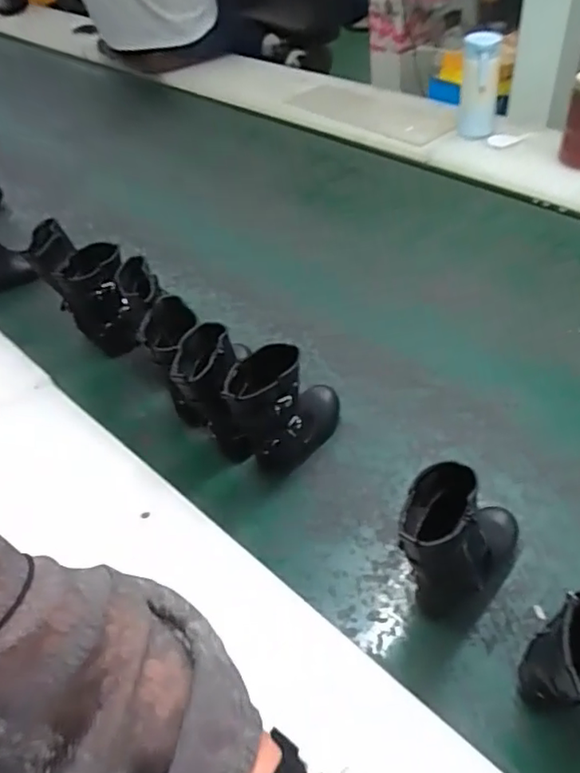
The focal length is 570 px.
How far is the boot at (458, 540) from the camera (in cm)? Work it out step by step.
Endpoints: (450, 460), (450, 617)
Physical span ≈ 14.5 cm
Apparent span = 617 − 460 = 157 px
Distance from the camera = focal length × physical span ÷ apparent span = 570 × 14.5 ÷ 157 = 52.6 cm
